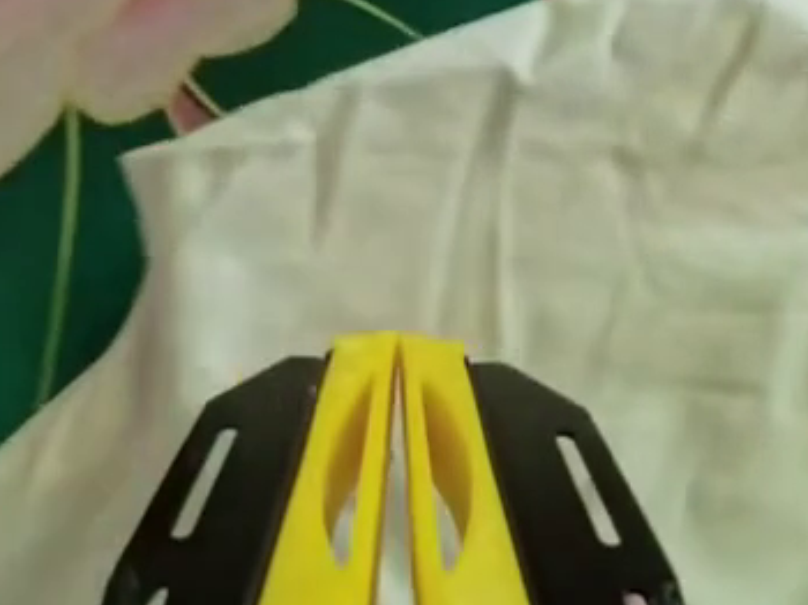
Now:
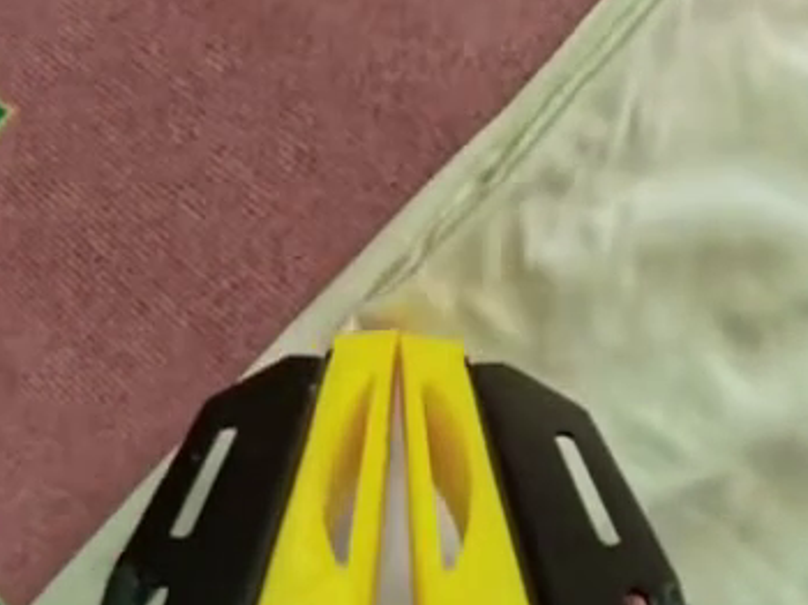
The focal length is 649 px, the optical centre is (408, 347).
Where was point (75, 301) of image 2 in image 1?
out of view
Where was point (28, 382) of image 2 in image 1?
out of view
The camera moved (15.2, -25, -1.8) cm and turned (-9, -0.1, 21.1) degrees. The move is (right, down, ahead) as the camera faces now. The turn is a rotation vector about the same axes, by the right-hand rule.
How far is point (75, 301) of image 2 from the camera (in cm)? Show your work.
Same point in image 1: out of view, so can't triangulate
Depth ≈ 19.1 cm
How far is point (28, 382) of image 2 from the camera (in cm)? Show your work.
Same point in image 1: out of view, so can't triangulate
Depth ≈ 19.4 cm
